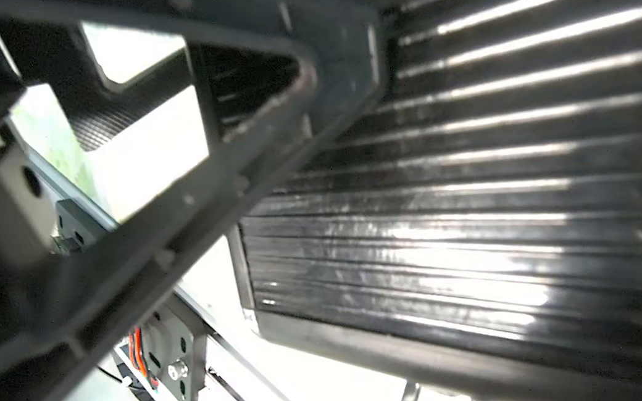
The distance between the camera and the point at [375, 226] comes out to 0.089 m.
The distance between the camera and the point at [527, 150] comes out to 0.065 m.
The distance between the camera and the point at [296, 363] comes out to 0.214 m.
The distance between the camera and the point at [624, 258] comes out to 0.058 m.
The distance between the camera and the point at [342, 219] comes out to 0.095 m.
